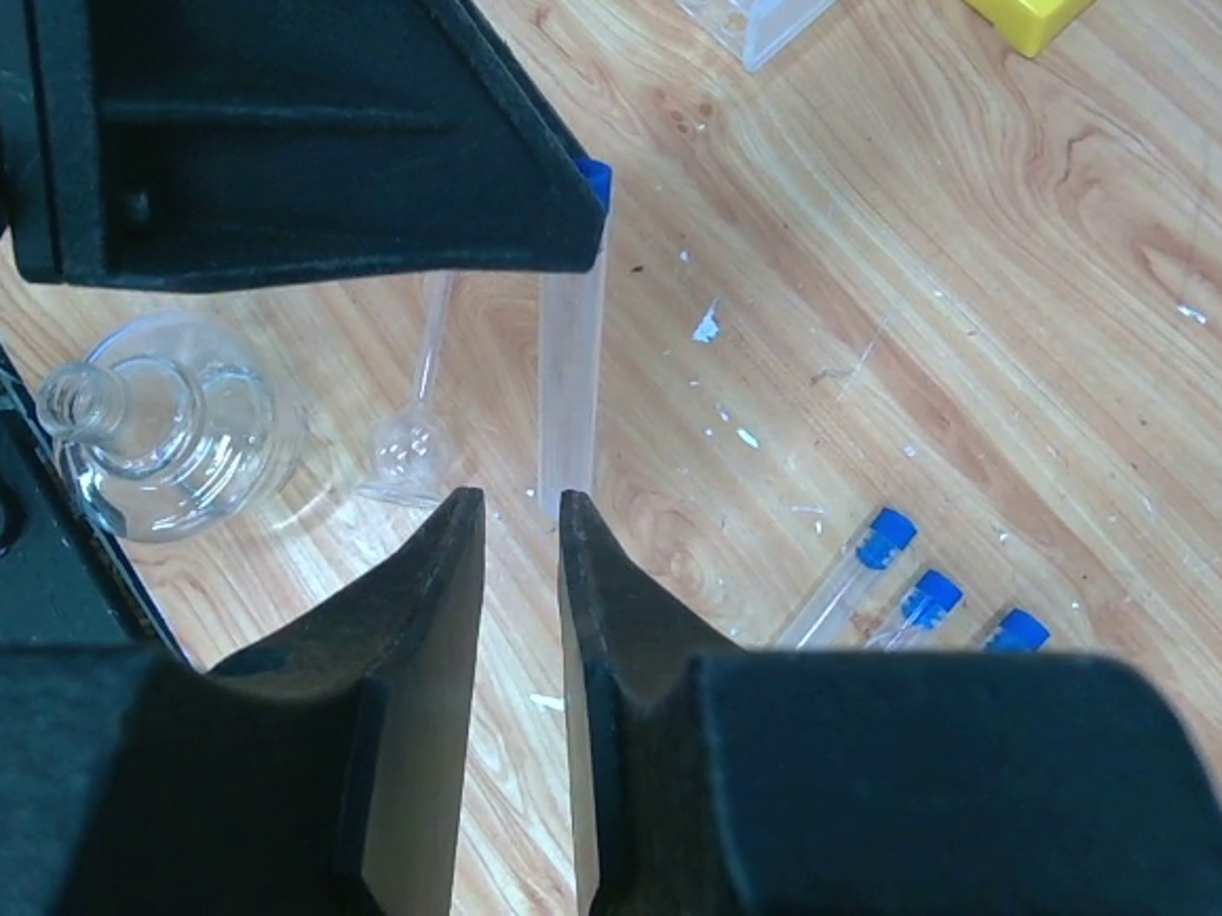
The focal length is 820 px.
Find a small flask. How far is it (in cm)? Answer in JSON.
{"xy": [174, 431], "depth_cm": 25.4}
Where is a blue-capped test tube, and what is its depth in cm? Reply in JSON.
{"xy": [849, 583], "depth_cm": 27.1}
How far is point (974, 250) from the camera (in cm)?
28.5
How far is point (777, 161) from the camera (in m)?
0.30
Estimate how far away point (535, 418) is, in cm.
29.9
